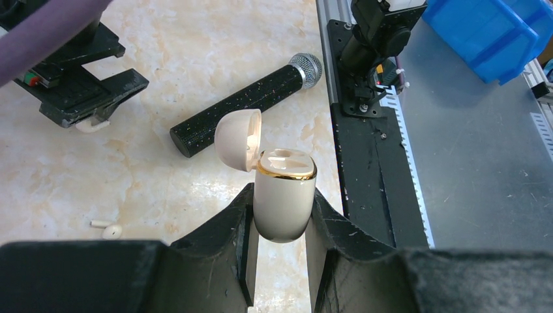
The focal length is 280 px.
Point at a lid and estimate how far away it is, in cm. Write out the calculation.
Position in the image: (239, 126)
Endpoints: (235, 168), (239, 110)
Size in pixels = √((239 − 235)² + (168 − 110)²) = 58 px
Physical size ≈ 2.6 cm
Depth = focal length × physical size ÷ size in pixels = 280 × 2.6 ÷ 58 = 12.6 cm
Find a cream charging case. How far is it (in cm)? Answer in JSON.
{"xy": [285, 166], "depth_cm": 9.9}
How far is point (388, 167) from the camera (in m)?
0.414
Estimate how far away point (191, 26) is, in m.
0.413
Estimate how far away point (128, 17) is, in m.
0.385
